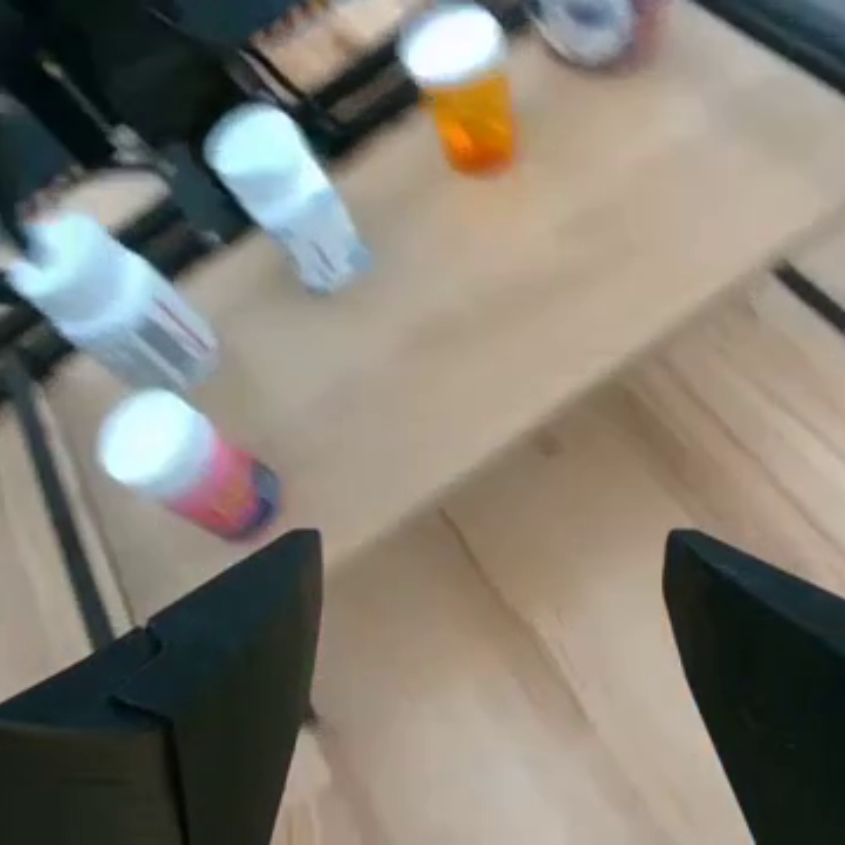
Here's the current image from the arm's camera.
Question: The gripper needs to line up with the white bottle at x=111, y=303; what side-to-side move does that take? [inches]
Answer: 5.7 in left

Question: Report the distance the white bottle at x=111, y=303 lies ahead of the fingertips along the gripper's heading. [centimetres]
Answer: 22.1 cm

